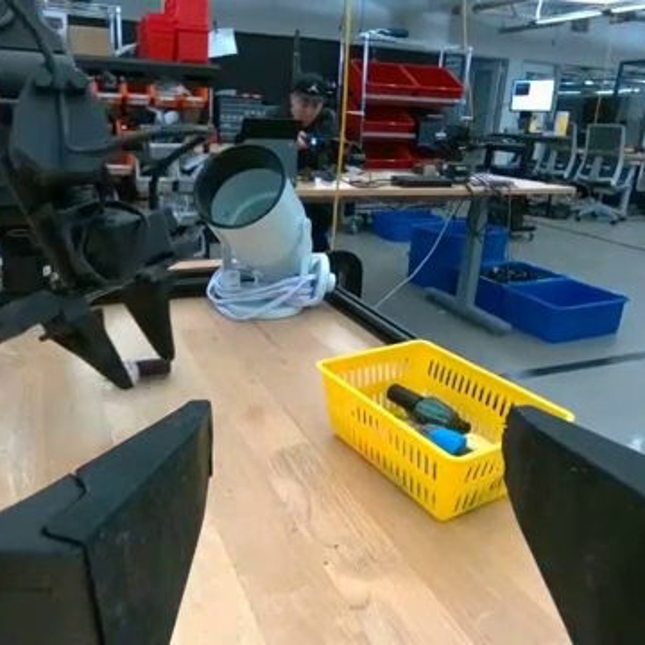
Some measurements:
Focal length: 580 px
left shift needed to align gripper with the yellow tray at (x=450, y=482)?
No.
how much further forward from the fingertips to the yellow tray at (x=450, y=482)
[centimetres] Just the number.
19.3
